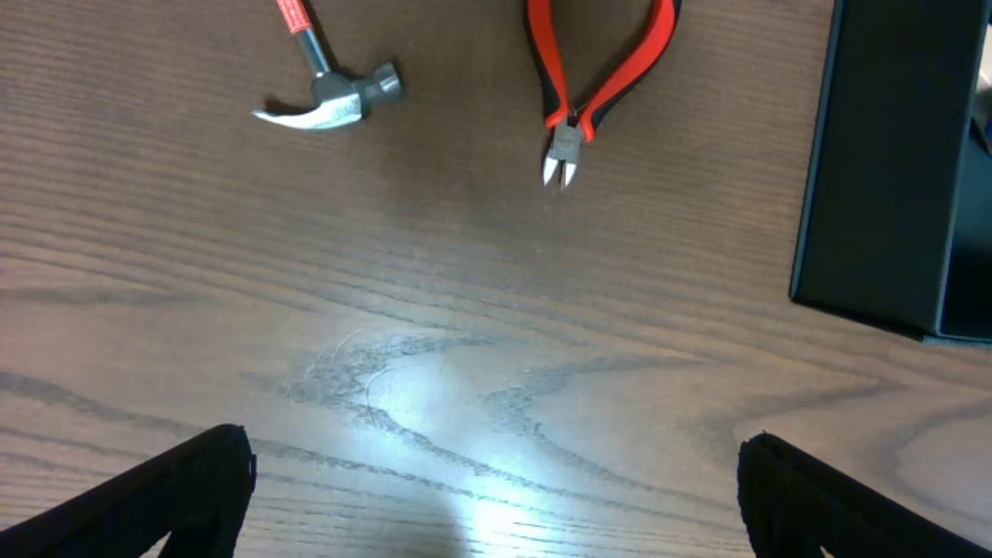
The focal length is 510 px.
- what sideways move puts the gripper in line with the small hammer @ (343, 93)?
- 69 millimeters to the left
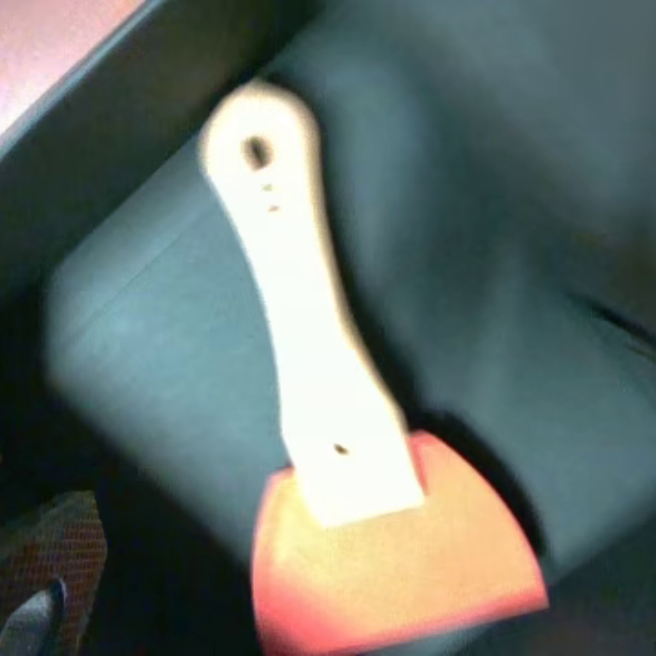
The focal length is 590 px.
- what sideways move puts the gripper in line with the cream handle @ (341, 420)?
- 12 millimeters to the left
